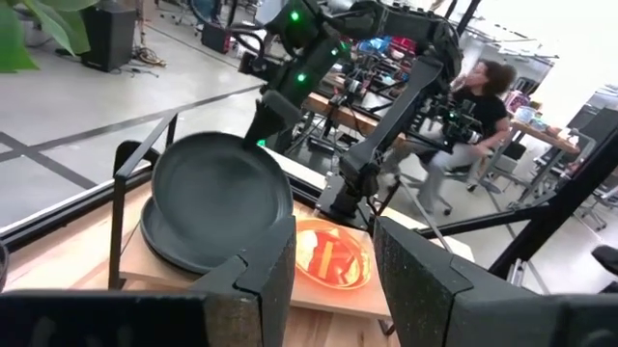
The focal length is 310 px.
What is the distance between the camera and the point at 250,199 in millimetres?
505

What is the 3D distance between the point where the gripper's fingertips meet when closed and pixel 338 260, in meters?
0.417

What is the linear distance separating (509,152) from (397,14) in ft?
12.684

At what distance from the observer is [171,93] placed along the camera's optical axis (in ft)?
10.679

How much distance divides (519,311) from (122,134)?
106.30 inches

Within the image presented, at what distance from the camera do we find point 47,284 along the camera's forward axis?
368 mm

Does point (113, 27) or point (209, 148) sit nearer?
point (209, 148)

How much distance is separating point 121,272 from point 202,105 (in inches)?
124.71

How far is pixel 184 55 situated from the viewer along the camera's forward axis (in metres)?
4.535

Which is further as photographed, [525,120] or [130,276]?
[525,120]

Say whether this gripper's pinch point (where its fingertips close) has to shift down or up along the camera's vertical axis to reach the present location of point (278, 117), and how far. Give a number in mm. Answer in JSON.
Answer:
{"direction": "up", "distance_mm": 106}

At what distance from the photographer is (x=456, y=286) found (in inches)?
2.39

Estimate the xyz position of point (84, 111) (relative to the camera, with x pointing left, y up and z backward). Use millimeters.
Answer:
(1744, 499, -2383)

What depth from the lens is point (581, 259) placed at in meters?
3.313

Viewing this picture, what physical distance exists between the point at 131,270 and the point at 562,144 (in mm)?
3881

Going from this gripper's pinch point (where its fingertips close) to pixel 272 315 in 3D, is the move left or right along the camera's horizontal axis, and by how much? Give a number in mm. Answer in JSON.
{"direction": "left", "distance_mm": 18}

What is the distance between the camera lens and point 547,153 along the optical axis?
3442 mm

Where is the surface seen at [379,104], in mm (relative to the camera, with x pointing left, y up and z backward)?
(-432, 455, -1988)

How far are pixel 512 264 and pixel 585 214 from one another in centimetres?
533.6

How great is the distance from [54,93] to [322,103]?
2237mm

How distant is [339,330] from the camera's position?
1.509ft

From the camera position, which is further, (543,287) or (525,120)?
(525,120)

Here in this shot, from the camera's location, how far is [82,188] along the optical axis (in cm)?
171.4

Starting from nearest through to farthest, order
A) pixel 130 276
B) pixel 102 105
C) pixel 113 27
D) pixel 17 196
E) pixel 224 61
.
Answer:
1. pixel 130 276
2. pixel 17 196
3. pixel 102 105
4. pixel 113 27
5. pixel 224 61

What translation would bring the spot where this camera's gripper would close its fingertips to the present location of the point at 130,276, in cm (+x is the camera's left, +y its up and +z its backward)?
(22.8, -10.2, -26.5)

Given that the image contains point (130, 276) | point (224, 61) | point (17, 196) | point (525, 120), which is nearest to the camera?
point (130, 276)

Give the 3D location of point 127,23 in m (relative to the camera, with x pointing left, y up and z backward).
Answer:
(1.913, 1.597, -3.234)
